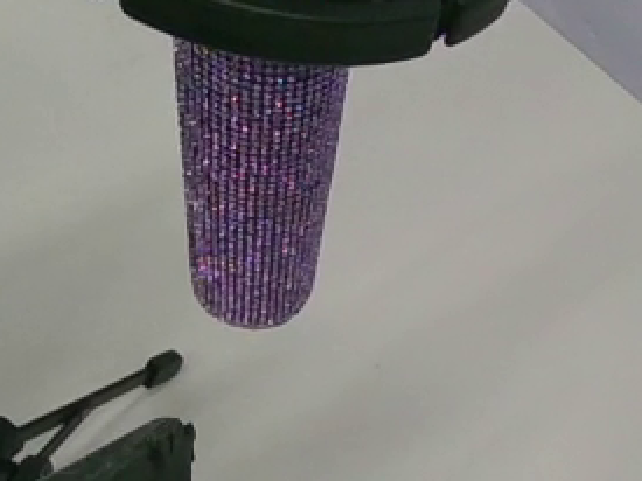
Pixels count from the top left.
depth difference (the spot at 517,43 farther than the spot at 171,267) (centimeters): 18
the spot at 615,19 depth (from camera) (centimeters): 68
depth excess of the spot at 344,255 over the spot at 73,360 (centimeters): 7
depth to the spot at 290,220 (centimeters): 24
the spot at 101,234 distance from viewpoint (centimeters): 50
